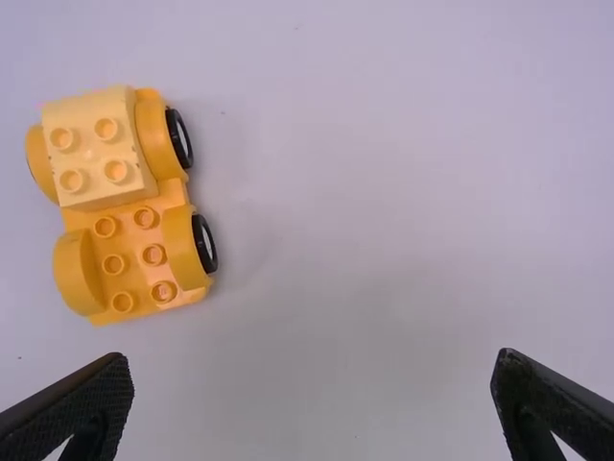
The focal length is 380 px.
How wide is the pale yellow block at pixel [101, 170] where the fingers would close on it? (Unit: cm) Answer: The pale yellow block at pixel [101, 170] is roughly 3.2 cm across.
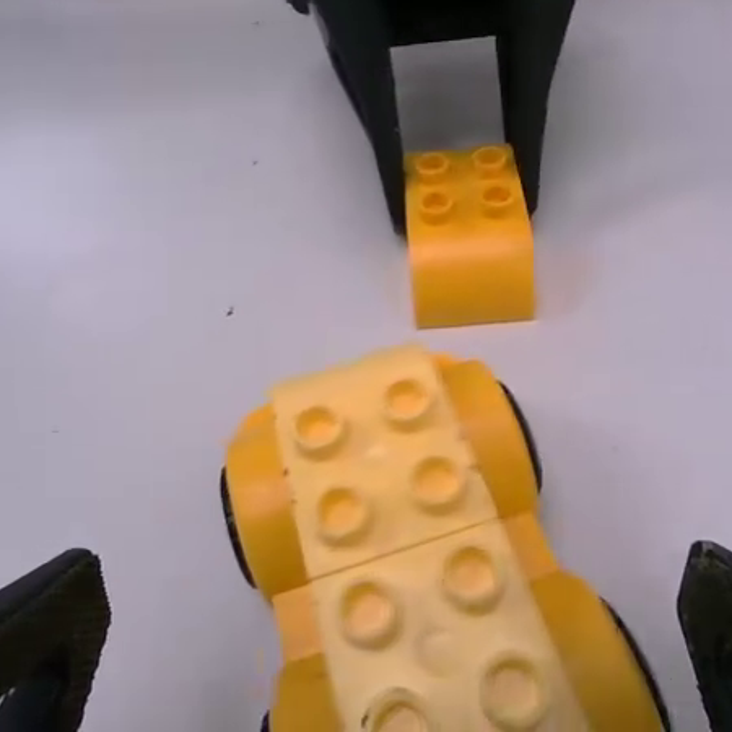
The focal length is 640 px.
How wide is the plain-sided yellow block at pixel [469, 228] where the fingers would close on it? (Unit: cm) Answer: The plain-sided yellow block at pixel [469, 228] is roughly 3.2 cm across.
